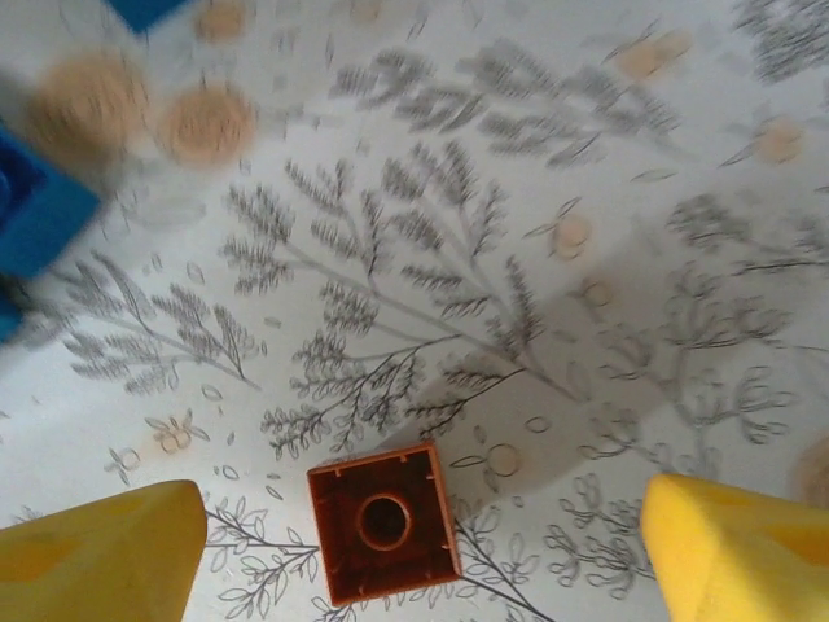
1. What is the current distance between the fingertips and the blue brick @ 44,206?
132 millimeters
